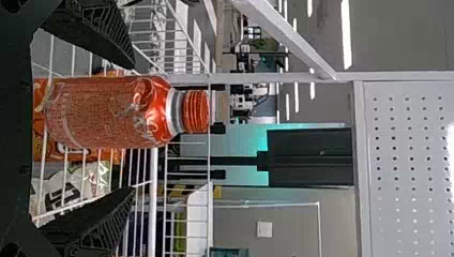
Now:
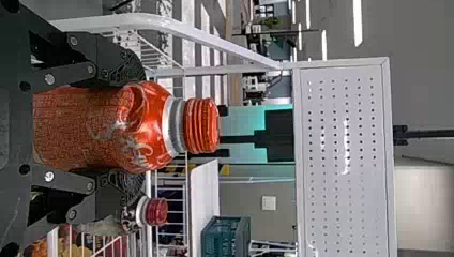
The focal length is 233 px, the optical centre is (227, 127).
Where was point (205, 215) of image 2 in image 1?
[200, 245]
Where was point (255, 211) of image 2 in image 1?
[250, 238]
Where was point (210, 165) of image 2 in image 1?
[206, 189]
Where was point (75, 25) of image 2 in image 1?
out of view
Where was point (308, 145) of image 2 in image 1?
[376, 180]
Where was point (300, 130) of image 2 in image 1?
[364, 159]
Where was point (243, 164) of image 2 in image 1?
[237, 186]
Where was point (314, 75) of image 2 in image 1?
[379, 88]
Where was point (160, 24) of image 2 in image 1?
out of view
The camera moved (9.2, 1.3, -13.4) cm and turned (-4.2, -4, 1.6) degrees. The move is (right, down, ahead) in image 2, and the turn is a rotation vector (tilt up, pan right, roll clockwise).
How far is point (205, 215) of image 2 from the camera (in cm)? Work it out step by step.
Match in image 1: (200, 245)
Lens distortion: small
Corrected for the turn = (200, 245) rotated by (4.2, 4, -1.6) degrees = (220, 224)
Disparity in x = 220 - 205 = 15 px
Pixels from centre = 220 - 227 = -7 px
Depth = (focal length * move right - pixels from centre * move ahead) / disparity = (233 * 9.2 - (-7) * (-13.4)) / 15 = (2143.6 - 93.8) / 15 = 2049.8 / 15 = 136.7 cm
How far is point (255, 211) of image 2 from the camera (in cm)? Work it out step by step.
Match in image 1: (250, 238)
Lens distortion: small
Corrected for the turn = (250, 238) rotated by (4.2, 4, -1.6) degrees = (268, 218)
Disparity in x = 268 - 255 = 13 px
Pixels from centre = 268 - 227 = 41 px
Depth = (focal length * move right - pixels from centre * move ahead) / disparity = (233 * 9.2 - 41 * (-13.4)) / 13 = (2143.6 - (-549.4)) / 13 = 2693 / 13 = 207.2 cm
